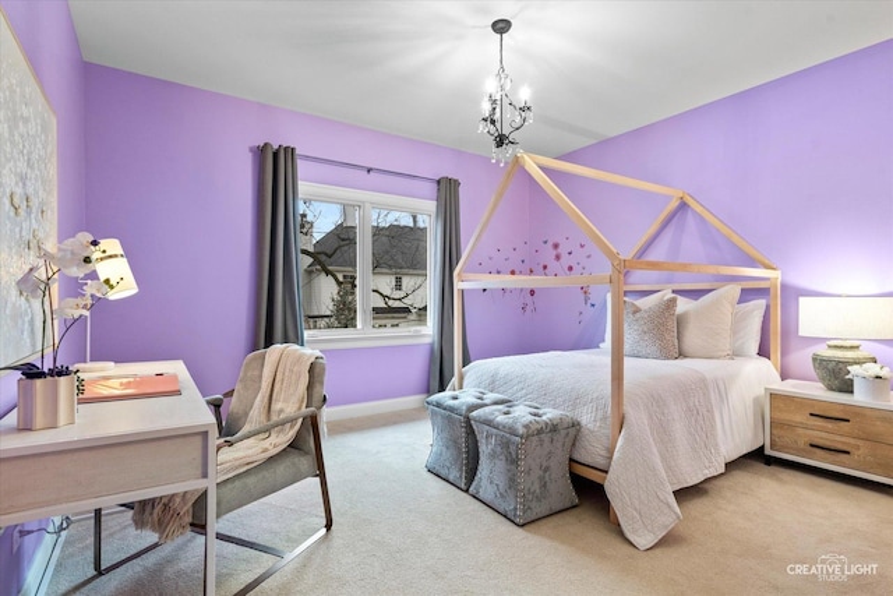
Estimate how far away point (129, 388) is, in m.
1.69
